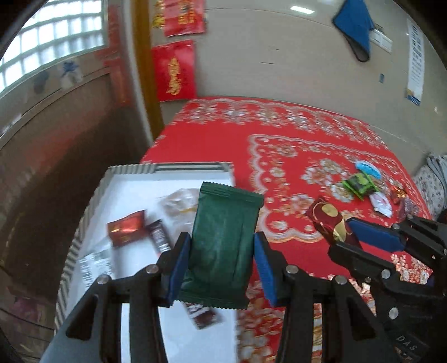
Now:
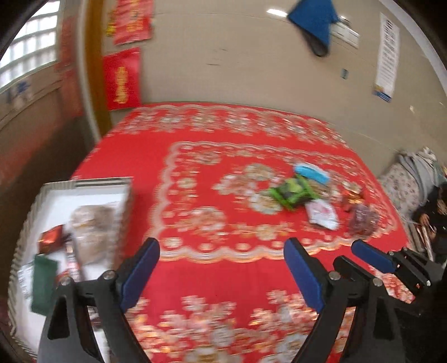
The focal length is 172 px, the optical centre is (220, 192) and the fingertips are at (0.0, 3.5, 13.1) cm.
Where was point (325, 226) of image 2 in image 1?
[384, 214]
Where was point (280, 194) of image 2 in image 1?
[350, 186]
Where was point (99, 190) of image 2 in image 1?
[188, 174]
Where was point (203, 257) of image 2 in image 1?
[309, 237]
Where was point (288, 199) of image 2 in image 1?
[359, 190]
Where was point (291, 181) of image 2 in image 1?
[359, 175]
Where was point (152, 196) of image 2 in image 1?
[250, 183]
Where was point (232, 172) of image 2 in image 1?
[310, 165]
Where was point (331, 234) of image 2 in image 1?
[388, 221]
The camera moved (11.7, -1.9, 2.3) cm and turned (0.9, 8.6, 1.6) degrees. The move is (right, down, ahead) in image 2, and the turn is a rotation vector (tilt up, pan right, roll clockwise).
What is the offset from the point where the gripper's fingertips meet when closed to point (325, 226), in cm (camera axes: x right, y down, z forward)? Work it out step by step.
In image 1: (384, 214)
Lens distortion: too large to triangulate
Depth by eye ≈ 24.6 cm
Right of the camera ≈ 17.5 cm
Down from the camera ≈ 5.9 cm
Offset = (right, down, depth) − fingertips = (17.5, 5.9, 24.6) − (0.0, 3.5, 13.1) = (17.5, 2.4, 11.5) cm
Would the fingertips close on that exact spot? no
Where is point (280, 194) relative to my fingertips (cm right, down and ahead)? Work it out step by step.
In image 1: (350, 186)
Lens distortion: too large to triangulate
Depth by eye ≈ 28.6 cm
Right of the camera ≈ 10.3 cm
Down from the camera ≈ 0.5 cm
Offset = (right, down, depth) − fingertips = (10.3, 0.5, 28.6) − (0.0, 3.5, 13.1) = (10.3, -3.0, 15.5) cm
Would the fingertips close on that exact spot? no
